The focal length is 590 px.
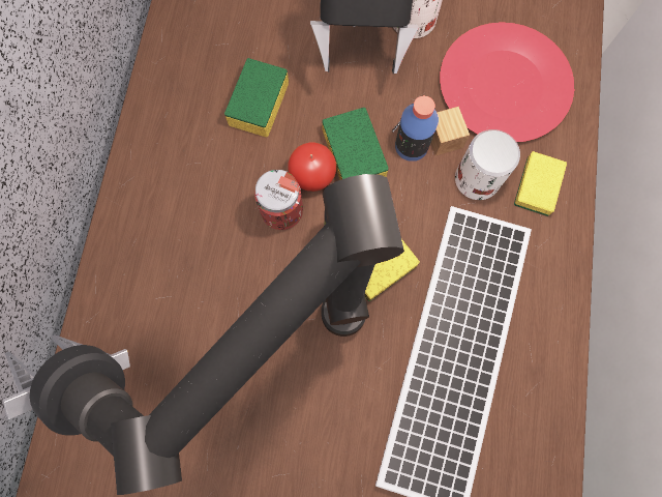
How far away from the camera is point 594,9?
1.04 metres

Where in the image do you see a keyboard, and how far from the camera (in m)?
(455,358), 0.868 m

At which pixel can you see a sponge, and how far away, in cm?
(257, 97), 94.6 cm

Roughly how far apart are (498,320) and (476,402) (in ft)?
0.41

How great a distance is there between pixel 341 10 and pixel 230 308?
18.17 inches

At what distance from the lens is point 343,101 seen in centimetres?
99.0

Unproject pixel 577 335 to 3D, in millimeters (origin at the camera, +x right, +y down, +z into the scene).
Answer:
(375, 133, 890)

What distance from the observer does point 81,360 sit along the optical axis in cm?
55.7

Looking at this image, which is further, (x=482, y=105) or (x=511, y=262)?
(x=482, y=105)

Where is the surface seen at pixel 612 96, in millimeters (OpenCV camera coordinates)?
(682, -367, 1419)

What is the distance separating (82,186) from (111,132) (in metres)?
0.13

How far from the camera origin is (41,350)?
912 millimetres

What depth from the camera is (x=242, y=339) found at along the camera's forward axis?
448 mm

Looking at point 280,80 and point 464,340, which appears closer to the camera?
point 464,340

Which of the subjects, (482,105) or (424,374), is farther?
(482,105)

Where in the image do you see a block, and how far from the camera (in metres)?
[450, 132], 0.920 metres

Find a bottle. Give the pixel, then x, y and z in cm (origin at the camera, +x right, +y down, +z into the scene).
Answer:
(417, 129), at (12.7, -17.5, 86.5)

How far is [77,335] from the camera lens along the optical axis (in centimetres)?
88.9

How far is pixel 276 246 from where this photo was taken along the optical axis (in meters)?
0.93

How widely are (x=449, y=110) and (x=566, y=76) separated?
228mm

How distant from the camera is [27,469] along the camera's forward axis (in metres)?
0.84
